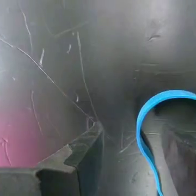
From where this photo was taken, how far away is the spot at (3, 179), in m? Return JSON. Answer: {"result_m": 0.037}
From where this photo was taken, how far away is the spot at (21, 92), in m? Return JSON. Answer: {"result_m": 0.145}
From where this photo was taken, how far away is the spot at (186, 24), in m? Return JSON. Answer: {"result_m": 0.116}
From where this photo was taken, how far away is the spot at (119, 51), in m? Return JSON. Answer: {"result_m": 0.127}
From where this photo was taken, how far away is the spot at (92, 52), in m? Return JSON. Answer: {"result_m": 0.130}
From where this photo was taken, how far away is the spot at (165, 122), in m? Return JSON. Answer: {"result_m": 0.127}
